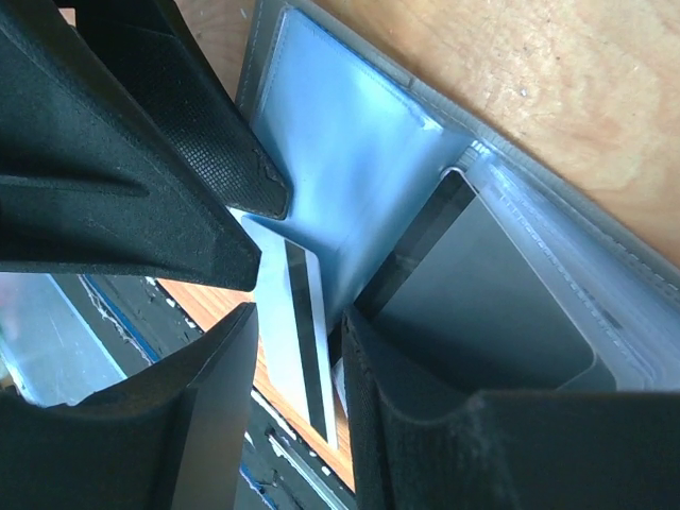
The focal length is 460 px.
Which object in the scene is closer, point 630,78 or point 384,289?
point 630,78

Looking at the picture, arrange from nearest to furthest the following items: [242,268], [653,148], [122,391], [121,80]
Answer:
[122,391] < [653,148] < [242,268] < [121,80]

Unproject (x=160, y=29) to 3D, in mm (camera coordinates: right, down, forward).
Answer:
(-54, -67, 132)

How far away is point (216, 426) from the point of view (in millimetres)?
89

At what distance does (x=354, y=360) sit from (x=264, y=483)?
185 mm

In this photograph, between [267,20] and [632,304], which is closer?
[632,304]

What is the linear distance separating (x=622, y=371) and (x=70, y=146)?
130 mm

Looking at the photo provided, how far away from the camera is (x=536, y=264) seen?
0.333ft

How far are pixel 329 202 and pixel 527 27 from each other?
6.9 cm

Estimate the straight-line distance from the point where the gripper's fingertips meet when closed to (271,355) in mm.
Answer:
53

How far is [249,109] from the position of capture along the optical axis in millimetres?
156

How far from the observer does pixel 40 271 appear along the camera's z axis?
0.11m

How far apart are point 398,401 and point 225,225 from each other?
0.211 feet

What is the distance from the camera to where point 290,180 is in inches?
5.97

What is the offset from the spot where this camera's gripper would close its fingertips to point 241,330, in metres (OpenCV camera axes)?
(-0.011, 0.001, -0.032)

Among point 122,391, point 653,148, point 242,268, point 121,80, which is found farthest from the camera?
point 121,80

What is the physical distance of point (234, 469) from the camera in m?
0.11

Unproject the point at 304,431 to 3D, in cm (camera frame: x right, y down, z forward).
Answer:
(-1.7, 8.2, 21.2)

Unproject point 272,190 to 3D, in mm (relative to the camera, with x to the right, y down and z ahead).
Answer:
(-23, -22, 154)

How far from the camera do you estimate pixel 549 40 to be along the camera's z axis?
0.10 meters

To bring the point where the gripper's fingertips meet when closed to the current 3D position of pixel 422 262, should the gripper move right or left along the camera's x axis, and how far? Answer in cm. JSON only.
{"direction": "right", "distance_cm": 3.6}

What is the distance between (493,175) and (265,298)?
104 mm

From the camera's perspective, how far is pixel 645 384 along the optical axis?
0.311 ft

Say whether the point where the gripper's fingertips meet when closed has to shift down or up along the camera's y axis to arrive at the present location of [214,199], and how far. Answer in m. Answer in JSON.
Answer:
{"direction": "up", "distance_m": 0.033}

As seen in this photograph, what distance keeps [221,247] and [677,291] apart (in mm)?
101

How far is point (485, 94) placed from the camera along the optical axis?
11.3cm
